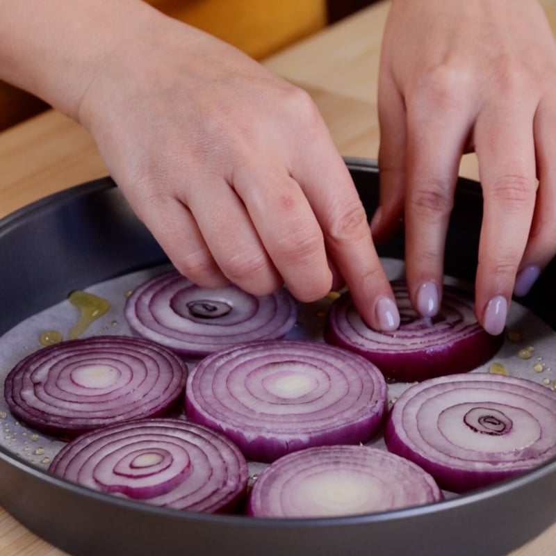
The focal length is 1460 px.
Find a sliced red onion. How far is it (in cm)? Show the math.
Pixel: (287, 397)
Edges: (185, 394), (386, 399)
Apparent size = √((386 − 185)² + (399 − 394)²) = 201 px
Real size ≈ 6.9 cm
Depth = focal length × real size / apparent size = 1460 × 6.9 / 201 = 50.1 cm
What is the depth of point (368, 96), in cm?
71.2
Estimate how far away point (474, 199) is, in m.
0.571
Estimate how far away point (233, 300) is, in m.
0.573
